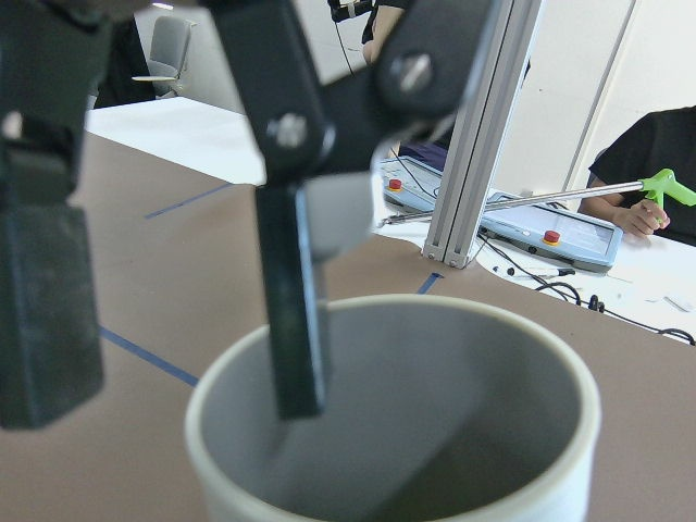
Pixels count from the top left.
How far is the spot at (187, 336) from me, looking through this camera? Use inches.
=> Approx. 20.2 inches
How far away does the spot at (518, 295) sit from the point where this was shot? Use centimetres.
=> Approx. 68.0 centimetres
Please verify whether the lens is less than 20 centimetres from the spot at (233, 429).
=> Yes
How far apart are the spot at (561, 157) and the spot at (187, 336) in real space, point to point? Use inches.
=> Approx. 89.1 inches
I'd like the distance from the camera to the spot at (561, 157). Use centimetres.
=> Approx. 237.1 centimetres
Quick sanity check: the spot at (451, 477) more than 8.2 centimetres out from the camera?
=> Yes
